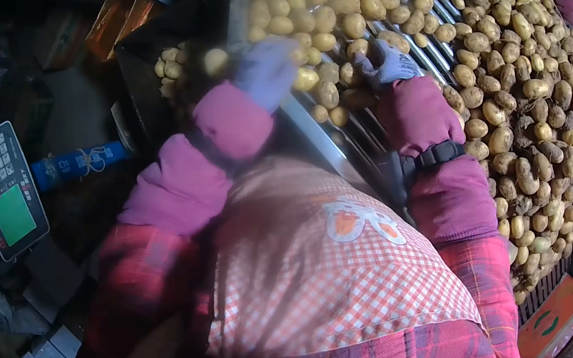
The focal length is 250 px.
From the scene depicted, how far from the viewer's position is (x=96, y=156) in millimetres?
578

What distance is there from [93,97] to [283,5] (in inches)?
58.82

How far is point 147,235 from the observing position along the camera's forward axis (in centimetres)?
22.2

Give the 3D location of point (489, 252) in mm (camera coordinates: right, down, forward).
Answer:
(202, 81, 186)

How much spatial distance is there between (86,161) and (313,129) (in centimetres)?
59.0

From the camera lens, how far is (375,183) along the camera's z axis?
0.387m

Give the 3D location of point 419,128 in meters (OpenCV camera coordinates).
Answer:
(0.159, -0.058, 0.268)

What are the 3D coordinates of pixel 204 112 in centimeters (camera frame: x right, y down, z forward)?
(-9.1, -7.2, 26.3)

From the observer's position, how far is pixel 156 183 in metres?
0.251

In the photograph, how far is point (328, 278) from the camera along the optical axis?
0.133 metres

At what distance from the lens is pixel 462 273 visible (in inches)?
7.35

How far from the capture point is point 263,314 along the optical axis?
123 millimetres

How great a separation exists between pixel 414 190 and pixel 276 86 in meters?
0.213

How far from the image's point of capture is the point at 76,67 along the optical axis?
109.3 cm

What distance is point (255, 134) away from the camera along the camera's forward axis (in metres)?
0.287

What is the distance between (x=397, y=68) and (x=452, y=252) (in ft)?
0.834
